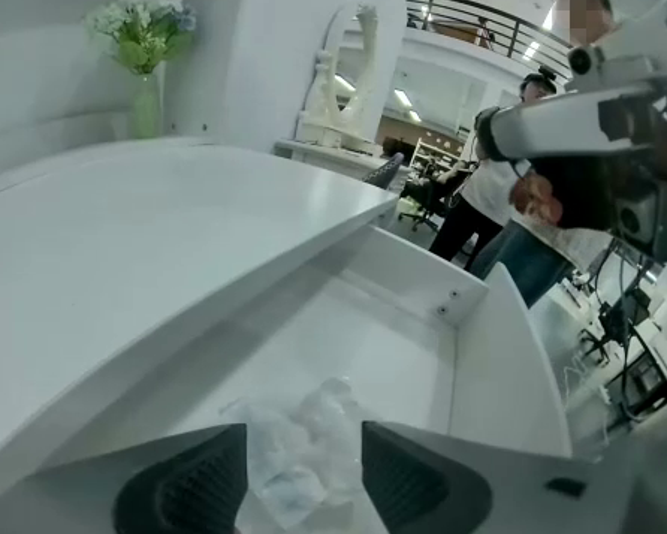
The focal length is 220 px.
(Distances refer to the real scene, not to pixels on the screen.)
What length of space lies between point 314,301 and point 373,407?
145mm

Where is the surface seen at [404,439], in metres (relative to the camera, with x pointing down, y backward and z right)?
(0.057, -0.062, 0.026)

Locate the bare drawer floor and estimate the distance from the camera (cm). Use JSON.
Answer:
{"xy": [383, 329], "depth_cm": 27.3}

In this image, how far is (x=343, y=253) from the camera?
36.5cm

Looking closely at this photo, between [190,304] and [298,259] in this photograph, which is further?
[298,259]

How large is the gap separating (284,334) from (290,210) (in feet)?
0.422

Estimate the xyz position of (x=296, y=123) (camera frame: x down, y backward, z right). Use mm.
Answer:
(-668, -975, -150)

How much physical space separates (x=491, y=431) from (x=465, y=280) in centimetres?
21.4

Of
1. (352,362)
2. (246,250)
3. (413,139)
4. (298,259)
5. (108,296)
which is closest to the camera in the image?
(108,296)

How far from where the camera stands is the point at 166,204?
0.391ft

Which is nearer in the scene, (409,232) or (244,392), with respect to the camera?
(244,392)

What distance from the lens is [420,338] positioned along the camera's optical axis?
0.919ft

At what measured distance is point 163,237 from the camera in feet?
0.287

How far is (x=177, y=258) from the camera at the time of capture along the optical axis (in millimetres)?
77

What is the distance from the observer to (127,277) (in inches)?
2.39

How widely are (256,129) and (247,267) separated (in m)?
0.911

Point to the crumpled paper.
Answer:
(304, 458)

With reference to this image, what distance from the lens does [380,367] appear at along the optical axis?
22.0cm

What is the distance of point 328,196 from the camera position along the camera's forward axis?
0.211m
